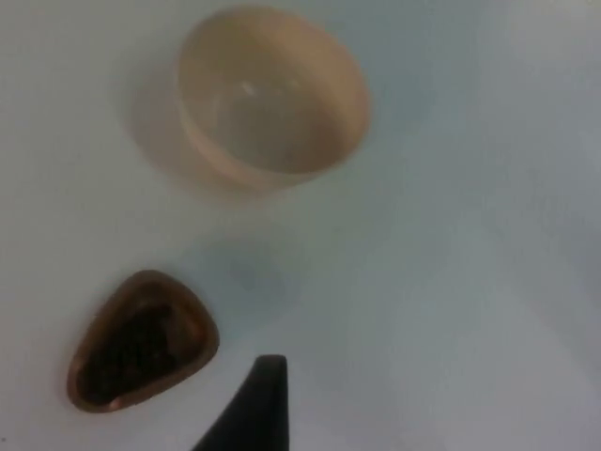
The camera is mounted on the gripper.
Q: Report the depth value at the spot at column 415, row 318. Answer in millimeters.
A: It's roughly 447 mm from the lens.
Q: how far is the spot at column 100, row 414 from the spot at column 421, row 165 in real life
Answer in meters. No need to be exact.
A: 0.32 m
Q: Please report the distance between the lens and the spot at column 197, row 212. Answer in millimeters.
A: It's 420 mm away.
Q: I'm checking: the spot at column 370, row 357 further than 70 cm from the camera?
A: no
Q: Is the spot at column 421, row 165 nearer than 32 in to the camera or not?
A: yes
